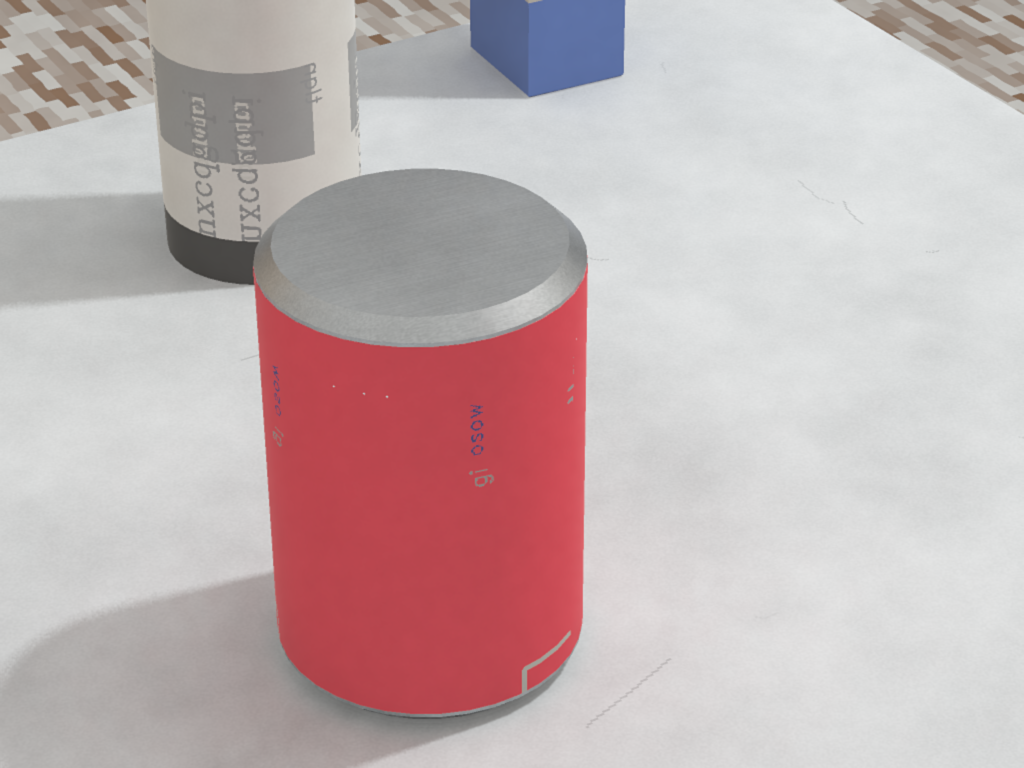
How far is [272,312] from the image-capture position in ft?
1.826

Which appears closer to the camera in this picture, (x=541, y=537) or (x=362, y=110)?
(x=541, y=537)

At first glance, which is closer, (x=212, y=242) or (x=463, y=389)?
(x=463, y=389)

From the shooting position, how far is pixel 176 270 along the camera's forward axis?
2.543 feet

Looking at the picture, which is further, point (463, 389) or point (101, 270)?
point (101, 270)

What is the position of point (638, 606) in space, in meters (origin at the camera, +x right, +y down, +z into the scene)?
(0.031, 0.055, 0.637)

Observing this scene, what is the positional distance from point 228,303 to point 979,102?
0.273m

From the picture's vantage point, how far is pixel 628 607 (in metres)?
0.636

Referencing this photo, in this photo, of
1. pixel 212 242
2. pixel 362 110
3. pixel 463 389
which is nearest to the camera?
pixel 463 389

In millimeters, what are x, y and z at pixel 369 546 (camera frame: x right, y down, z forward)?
(-32, 36, 571)

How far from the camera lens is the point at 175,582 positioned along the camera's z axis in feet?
2.118

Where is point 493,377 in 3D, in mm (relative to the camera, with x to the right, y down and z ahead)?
(-4, -1, 549)

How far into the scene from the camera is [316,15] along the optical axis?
2.392 feet

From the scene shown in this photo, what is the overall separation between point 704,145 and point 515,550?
295mm

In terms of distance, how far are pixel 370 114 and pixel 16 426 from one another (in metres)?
0.206

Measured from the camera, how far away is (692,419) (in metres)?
0.706

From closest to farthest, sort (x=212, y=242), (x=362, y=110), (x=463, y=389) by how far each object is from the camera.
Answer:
(x=463, y=389), (x=212, y=242), (x=362, y=110)

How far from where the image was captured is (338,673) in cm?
59.6

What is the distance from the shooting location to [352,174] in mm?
769

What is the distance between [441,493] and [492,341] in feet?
0.127

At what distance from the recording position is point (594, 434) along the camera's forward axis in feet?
2.298

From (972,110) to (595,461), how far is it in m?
0.244

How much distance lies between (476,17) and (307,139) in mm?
162
